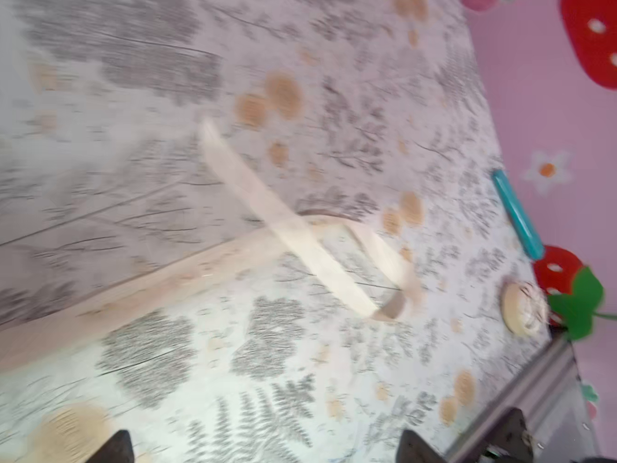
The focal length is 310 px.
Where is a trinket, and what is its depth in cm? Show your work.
Location: (521, 306)
Edge pixels: (500, 309), (548, 309)
Span in the image = 548 - 500 = 48 px
Physical span ≈ 6.4 cm
Depth = focal length × physical span / span in the image = 310 × 6.4 / 48 = 41.3 cm
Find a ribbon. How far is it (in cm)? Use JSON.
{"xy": [297, 246], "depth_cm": 26.8}
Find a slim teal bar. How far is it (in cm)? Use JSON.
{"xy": [519, 214], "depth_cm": 45.1}
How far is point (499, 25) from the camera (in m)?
0.483
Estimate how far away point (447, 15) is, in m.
0.438
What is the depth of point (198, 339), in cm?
21.9
